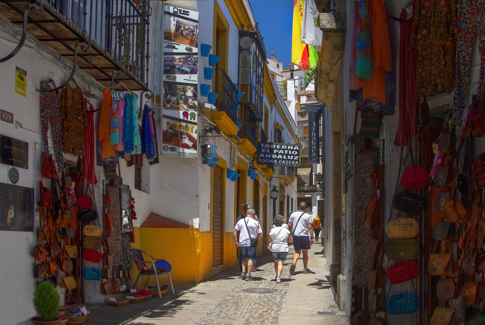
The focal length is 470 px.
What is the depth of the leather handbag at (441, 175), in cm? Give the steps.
Opposite edges: (446, 166), (438, 186)
Physical size ≈ 17.2 cm
Size in the image = sqrt((446 - 438)^2 + (186 - 166)^2) = 22 px
Distance from the camera = focal length * physical size / size in the image = 470 * 17.2 / 22 = 367.5 cm
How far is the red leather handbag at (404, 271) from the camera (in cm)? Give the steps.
Opposite edges: (387, 275), (418, 267)
Physical size ≈ 28.6 cm
Size in the image = sqrt((418 - 387)^2 + (275 - 267)^2) = 32 px
Distance from the camera = focal length * physical size / size in the image = 470 * 28.6 / 32 = 420.1 cm
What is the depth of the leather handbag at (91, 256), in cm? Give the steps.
Opposite edges: (83, 253), (101, 257)
Physical size ≈ 26.8 cm
Size in the image = sqrt((101 - 83)^2 + (257 - 253)^2) = 18 px
Distance from the camera = focal length * physical size / size in the image = 470 * 26.8 / 18 = 699.8 cm
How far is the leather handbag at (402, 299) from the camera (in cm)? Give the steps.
Opposite edges: (410, 279), (410, 313)
Physical size ≈ 30.4 cm
Size in the image = 313 - 279 = 34 px
Distance from the camera = focal length * physical size / size in the image = 470 * 30.4 / 34 = 420.2 cm
